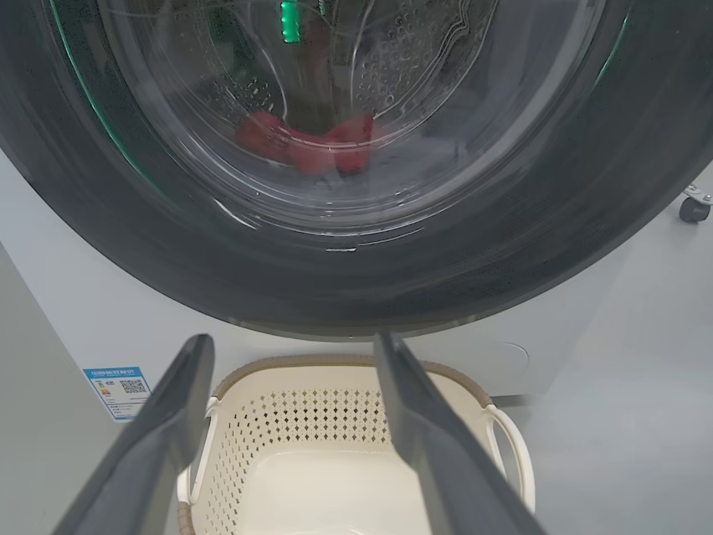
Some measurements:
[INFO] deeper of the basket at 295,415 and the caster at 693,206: caster
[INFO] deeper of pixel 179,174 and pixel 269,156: pixel 269,156
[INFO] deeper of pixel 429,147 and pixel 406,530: pixel 406,530
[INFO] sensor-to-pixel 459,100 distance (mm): 330
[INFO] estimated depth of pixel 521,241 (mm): 327
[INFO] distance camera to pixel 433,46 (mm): 324
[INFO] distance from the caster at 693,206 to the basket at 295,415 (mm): 921
